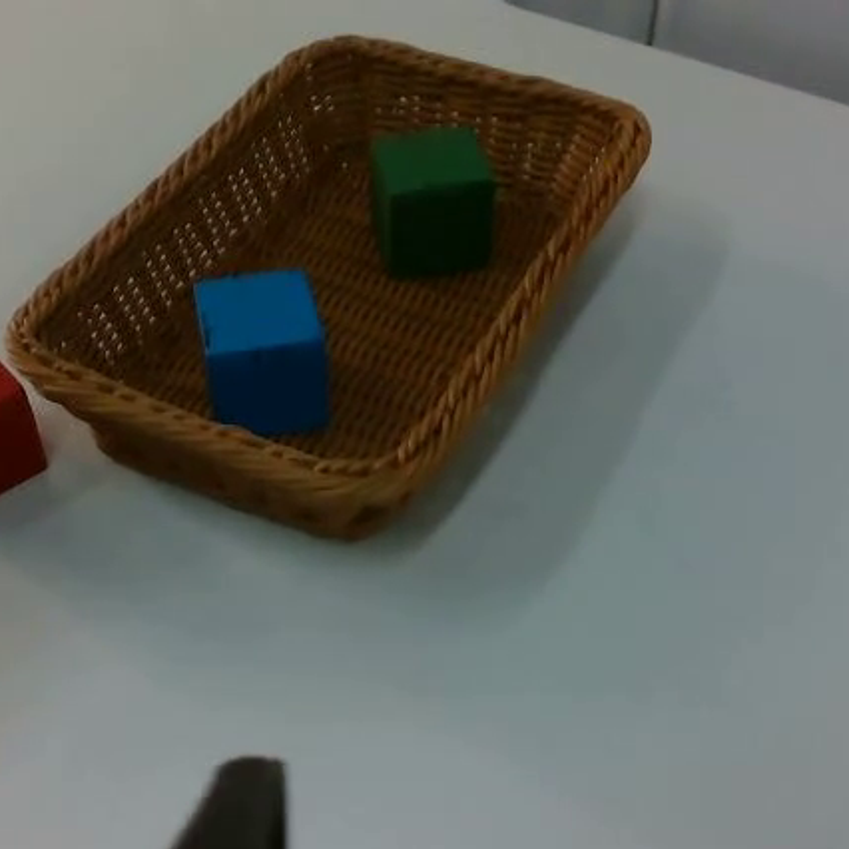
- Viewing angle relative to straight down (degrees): 45
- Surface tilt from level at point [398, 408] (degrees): 1
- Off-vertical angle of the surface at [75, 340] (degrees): 15
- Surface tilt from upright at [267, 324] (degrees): 90
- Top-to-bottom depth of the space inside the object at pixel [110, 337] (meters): 0.055
